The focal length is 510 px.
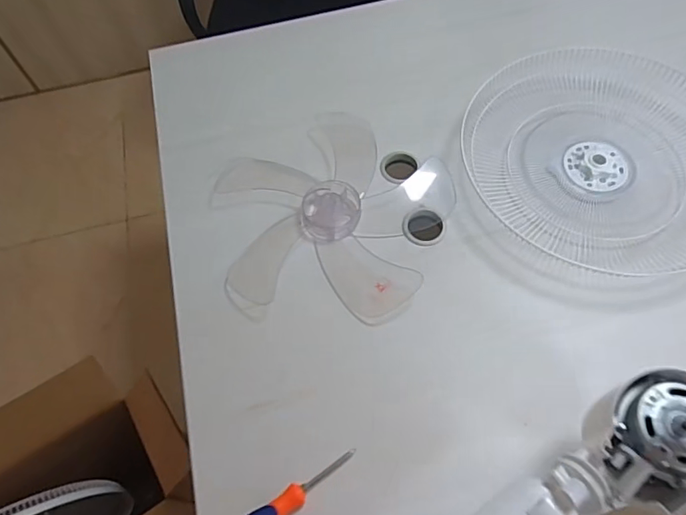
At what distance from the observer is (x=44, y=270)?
64.52 inches

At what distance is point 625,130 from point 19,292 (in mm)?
1697

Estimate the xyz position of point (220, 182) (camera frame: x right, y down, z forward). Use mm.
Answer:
(-201, -123, 842)

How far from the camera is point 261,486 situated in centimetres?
63.2

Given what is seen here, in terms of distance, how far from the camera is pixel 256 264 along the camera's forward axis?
781mm

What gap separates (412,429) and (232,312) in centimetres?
29.9

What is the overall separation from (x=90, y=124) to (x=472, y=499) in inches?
71.92

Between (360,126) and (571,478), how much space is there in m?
0.605

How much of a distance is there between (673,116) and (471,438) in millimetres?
620

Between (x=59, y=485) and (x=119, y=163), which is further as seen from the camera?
(x=119, y=163)

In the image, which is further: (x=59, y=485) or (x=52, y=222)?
(x=52, y=222)

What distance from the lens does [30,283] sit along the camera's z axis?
1.617 metres

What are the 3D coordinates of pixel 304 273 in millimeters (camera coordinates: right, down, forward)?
(-57, 24, 765)

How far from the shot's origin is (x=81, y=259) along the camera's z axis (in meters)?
1.660

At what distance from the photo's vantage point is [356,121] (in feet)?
2.808

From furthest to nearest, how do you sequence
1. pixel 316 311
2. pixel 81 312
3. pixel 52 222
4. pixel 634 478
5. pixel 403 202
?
pixel 52 222, pixel 81 312, pixel 403 202, pixel 316 311, pixel 634 478

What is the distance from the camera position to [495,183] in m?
0.817

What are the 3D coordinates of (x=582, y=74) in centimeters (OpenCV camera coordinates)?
(39.9, -30.4, 83.8)

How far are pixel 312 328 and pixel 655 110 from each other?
0.667m

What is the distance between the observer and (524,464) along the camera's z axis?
634 millimetres

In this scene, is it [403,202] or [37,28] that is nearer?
[403,202]

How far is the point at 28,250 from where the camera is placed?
1696 millimetres

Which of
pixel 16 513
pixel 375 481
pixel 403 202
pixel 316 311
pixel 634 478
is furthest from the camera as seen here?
pixel 16 513
